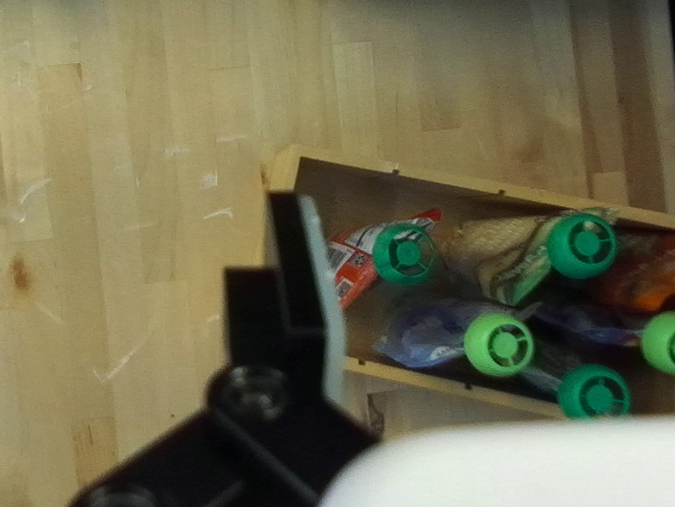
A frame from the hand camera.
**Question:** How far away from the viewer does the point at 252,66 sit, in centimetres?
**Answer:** Looks like 59.8 centimetres.

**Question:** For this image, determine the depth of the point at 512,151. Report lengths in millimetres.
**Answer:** 642 millimetres, roughly.

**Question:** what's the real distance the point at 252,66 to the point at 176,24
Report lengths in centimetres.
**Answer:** 5.8 centimetres

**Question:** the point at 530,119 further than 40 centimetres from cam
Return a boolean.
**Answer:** true

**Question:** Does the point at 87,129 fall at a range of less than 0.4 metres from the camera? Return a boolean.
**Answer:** false

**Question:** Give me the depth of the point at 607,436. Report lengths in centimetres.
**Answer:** The camera is 9.7 centimetres from the point at 607,436.

